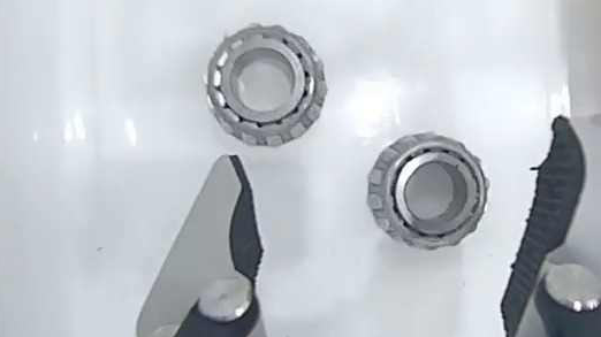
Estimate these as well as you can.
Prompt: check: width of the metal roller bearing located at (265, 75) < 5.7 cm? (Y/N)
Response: Y

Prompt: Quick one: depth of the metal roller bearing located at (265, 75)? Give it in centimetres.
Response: roughly 17 cm

